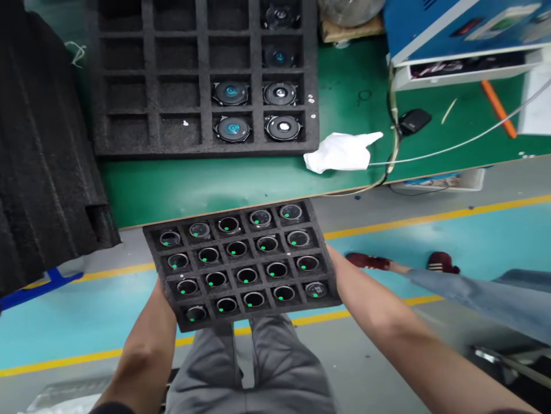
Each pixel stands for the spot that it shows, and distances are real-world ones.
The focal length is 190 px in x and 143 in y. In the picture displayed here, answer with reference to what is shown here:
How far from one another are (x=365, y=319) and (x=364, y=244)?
3.480 feet

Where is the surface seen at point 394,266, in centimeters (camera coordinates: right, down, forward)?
(58.0, 41.0, 117.2)

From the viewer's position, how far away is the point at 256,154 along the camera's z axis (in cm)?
28.3

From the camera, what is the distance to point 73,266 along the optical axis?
0.720 m

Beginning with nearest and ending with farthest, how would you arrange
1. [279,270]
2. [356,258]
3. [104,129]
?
[104,129], [279,270], [356,258]

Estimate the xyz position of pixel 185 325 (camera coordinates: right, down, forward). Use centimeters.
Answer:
(-19.4, 34.2, 35.8)

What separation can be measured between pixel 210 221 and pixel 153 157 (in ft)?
0.653

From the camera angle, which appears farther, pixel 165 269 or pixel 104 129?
pixel 165 269

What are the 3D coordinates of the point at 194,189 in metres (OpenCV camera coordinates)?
(-0.132, -0.038, 0.281)

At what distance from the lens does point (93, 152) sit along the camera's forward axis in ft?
0.645

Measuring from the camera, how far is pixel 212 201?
294mm

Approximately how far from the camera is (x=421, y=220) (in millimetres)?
1313

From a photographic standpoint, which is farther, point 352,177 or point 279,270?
point 279,270

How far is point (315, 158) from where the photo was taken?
0.315m

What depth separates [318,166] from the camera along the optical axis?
32.3cm

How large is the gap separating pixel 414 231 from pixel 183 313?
1.378m

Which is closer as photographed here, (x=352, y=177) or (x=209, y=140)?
(x=209, y=140)

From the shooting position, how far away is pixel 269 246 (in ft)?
1.341

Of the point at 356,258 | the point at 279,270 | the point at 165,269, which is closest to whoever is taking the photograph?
the point at 165,269

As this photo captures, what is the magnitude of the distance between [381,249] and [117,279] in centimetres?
159.1

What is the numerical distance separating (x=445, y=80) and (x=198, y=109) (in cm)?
36.8

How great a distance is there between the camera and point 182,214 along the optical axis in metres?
0.286

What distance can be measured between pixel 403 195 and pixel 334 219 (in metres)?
0.386
